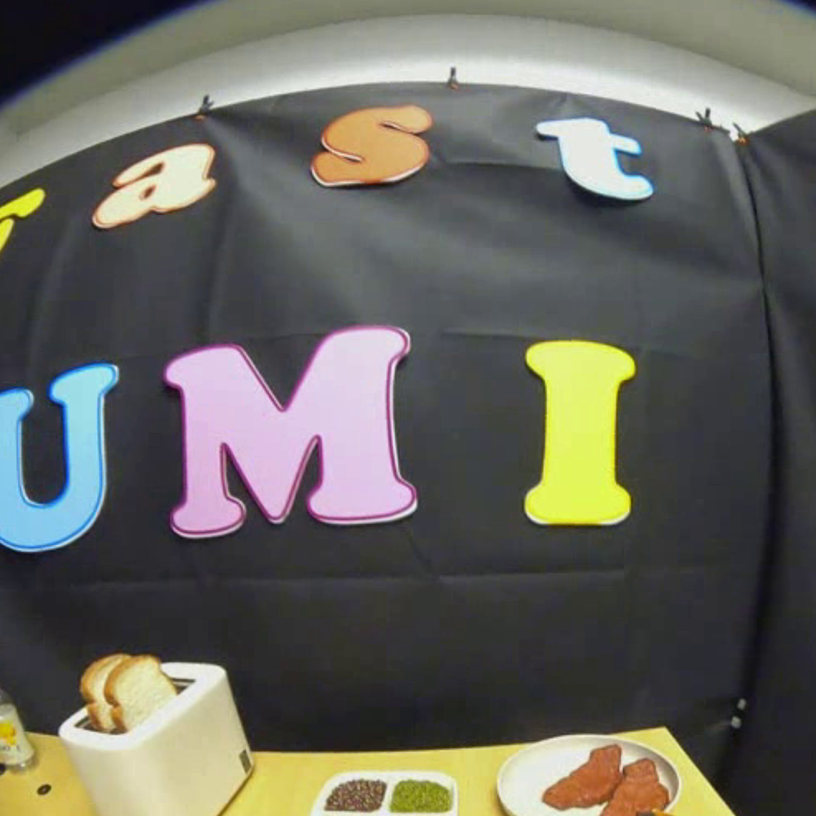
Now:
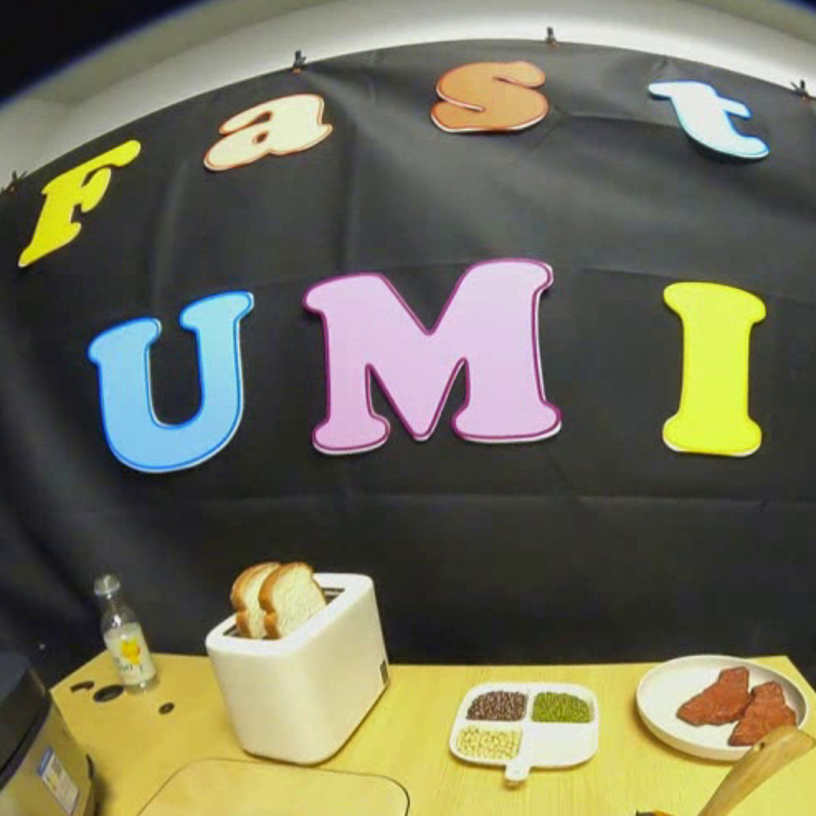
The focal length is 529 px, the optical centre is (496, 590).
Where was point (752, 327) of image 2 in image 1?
[620, 386]
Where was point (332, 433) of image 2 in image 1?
[189, 516]
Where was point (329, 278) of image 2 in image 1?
[190, 350]
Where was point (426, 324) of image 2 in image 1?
[281, 400]
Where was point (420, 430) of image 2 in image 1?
[275, 512]
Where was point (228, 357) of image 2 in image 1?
[93, 434]
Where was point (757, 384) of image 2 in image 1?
[625, 446]
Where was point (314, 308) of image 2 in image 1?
[174, 382]
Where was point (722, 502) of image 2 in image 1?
[589, 574]
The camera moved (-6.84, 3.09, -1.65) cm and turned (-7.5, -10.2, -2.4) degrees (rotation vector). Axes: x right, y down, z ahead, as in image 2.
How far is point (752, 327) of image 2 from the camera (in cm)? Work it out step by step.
Same point in image 1: (620, 386)
Lens distortion: too large to triangulate
Depth ≈ 64.3 cm
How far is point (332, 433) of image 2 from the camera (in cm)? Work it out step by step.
Same point in image 1: (189, 516)
Lens distortion: too large to triangulate
Depth ≈ 69.9 cm
